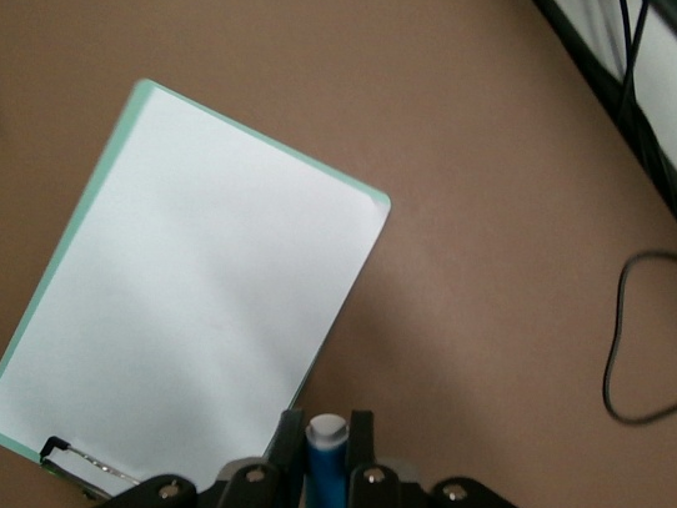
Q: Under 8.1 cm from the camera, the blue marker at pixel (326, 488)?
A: Nope
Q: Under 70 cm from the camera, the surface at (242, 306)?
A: Yep
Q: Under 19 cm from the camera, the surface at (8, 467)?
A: Nope
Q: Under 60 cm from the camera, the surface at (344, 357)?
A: Yep
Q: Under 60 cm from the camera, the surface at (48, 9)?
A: Yep
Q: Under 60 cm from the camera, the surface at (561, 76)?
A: Yep
